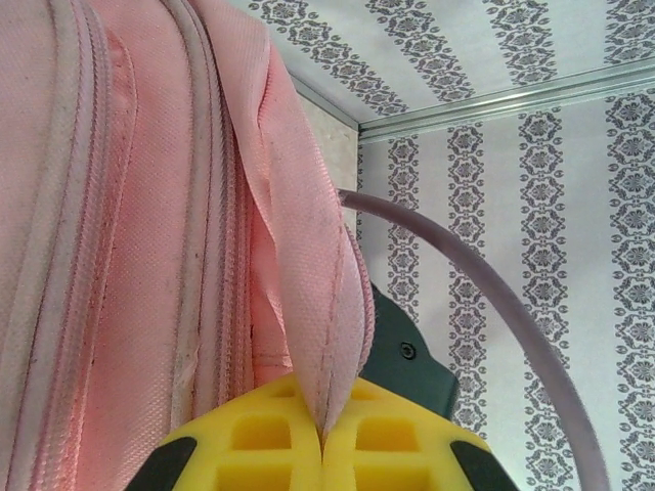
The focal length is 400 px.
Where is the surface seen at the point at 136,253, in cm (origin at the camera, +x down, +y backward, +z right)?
(0.1, -10.2, -4.7)

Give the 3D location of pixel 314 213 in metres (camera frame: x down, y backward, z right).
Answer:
(-0.007, -0.084, -0.001)

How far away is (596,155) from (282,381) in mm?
790

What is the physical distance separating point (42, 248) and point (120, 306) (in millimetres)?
22

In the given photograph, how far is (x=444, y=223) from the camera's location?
0.821m

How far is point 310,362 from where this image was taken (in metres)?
0.076

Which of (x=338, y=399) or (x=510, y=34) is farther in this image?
(x=510, y=34)

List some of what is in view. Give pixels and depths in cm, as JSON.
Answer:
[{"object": "student bag", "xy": [123, 234], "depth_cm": 10.4}]

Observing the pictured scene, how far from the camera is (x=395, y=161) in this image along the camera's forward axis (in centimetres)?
89.3

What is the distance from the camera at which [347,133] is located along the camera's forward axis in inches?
32.58

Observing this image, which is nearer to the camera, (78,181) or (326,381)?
(326,381)

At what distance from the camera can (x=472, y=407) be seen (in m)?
0.756

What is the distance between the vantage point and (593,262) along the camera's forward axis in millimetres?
672

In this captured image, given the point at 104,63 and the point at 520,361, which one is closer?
the point at 104,63

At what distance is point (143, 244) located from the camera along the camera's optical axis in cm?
10.3

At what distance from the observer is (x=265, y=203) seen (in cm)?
9.7

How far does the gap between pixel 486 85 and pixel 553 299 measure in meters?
0.404
